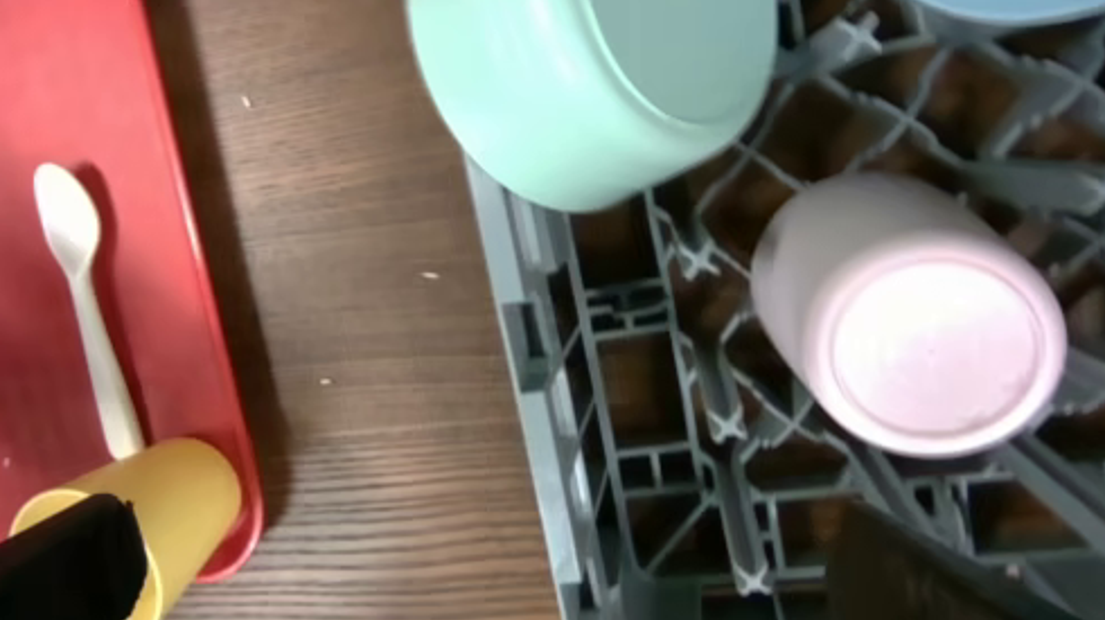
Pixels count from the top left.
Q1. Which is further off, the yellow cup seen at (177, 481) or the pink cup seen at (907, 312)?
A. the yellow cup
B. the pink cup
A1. A. the yellow cup

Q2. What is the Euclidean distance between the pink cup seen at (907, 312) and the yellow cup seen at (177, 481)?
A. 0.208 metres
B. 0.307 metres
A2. B. 0.307 metres

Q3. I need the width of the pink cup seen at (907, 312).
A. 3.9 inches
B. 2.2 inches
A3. B. 2.2 inches

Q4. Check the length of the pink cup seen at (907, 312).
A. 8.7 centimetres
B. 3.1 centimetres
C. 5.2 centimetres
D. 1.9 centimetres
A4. A. 8.7 centimetres

